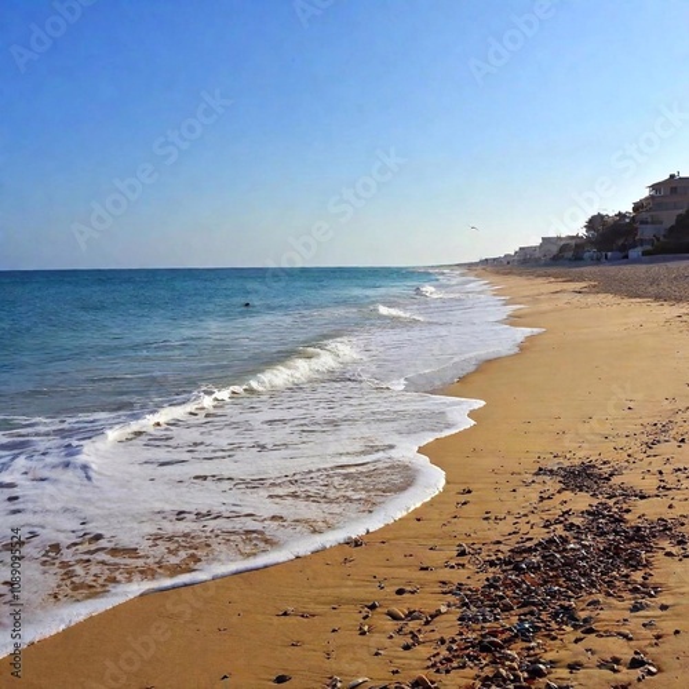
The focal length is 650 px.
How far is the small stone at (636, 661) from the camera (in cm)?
344.3
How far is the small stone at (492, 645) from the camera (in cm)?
374.6
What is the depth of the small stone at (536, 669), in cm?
344.8
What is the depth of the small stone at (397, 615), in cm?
429.7
